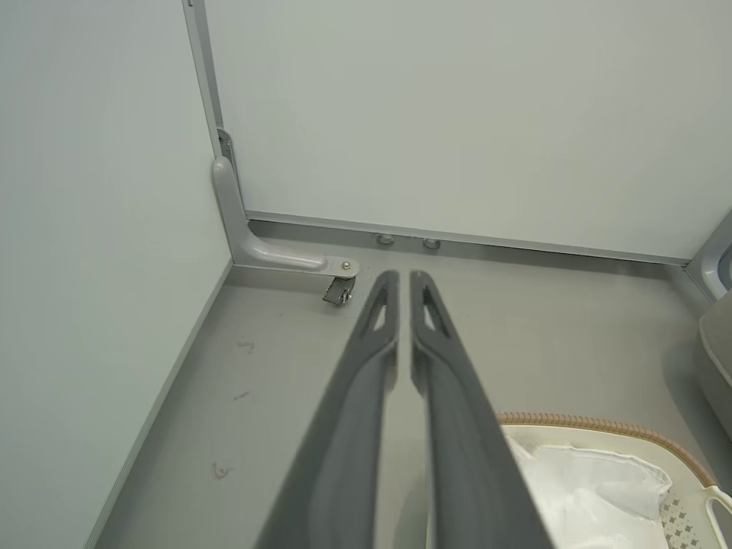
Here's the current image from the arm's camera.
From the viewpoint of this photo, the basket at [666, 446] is 0.372 metres away.
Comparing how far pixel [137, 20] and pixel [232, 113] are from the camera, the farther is pixel [232, 113].
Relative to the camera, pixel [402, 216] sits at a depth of 0.699 metres.
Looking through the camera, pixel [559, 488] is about 0.416 metres away.
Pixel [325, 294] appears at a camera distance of 0.683 metres.
